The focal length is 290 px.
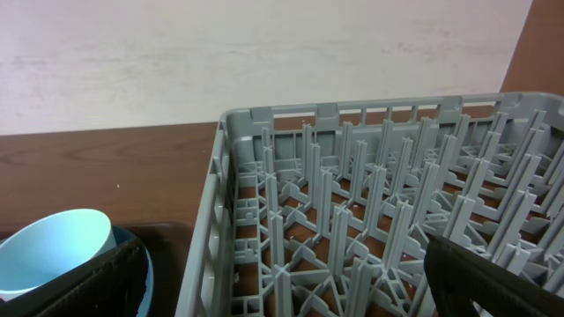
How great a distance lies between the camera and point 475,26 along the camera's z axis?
0.539m

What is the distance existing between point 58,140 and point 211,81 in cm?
32.5

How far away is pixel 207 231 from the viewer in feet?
0.688

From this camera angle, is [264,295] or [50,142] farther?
[50,142]

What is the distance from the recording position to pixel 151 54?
531 millimetres

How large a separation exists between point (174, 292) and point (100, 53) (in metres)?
0.472

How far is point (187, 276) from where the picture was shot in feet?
0.561

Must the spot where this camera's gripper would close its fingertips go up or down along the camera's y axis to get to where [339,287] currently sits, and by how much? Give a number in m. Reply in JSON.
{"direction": "down", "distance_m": 0.082}

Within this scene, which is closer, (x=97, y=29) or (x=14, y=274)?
(x=14, y=274)

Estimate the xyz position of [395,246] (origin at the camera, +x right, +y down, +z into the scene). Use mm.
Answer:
(103, 79, 254)

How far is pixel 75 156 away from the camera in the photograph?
50.8cm

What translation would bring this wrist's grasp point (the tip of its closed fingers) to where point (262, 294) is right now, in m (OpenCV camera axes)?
(-0.015, 0.084, 0.152)

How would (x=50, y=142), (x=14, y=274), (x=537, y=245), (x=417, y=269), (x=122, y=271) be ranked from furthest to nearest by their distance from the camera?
(x=50, y=142) > (x=537, y=245) > (x=417, y=269) > (x=14, y=274) > (x=122, y=271)

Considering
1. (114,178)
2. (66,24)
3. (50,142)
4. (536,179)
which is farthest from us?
(50,142)

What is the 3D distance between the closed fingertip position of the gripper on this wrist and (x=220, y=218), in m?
0.168

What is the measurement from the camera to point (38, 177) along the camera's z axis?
1.486 ft

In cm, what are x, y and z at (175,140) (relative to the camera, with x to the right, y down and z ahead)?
(-19.7, -3.2, 54.3)

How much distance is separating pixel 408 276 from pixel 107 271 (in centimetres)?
25.7

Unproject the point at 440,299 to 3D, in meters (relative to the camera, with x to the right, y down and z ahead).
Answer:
(0.047, 0.042, 0.084)

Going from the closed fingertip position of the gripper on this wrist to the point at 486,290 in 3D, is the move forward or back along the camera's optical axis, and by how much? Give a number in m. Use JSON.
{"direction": "back", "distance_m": 0.028}

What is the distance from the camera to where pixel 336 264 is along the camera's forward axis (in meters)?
0.263

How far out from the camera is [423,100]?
405 mm

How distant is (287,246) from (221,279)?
8.8 centimetres

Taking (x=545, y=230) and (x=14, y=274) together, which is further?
(x=545, y=230)

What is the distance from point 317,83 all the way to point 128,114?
392mm

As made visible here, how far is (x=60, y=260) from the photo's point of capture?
232 millimetres

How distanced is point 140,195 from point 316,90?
14.88 inches
